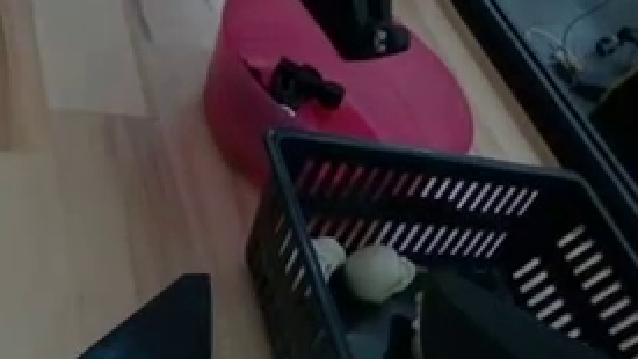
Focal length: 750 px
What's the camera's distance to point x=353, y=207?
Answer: 0.282m.
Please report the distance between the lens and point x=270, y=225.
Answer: 0.250m.
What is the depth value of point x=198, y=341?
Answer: 0.087m.
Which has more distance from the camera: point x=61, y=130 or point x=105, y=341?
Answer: Point x=61, y=130.
